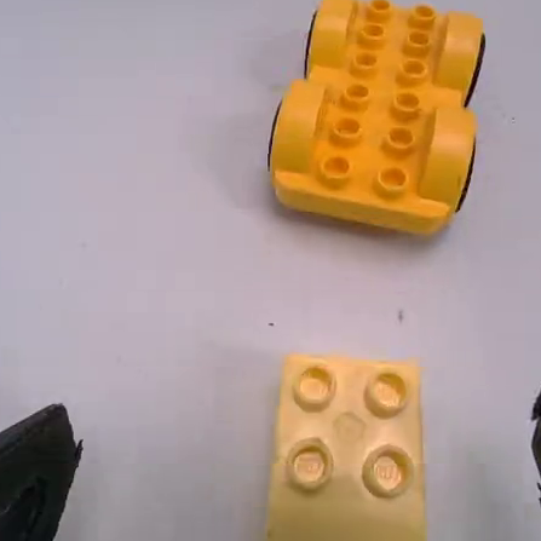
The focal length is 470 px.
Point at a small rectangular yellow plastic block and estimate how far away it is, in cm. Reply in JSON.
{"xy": [346, 479], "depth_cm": 9.6}
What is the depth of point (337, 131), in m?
0.139
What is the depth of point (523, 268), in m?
0.147
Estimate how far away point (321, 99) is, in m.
0.138
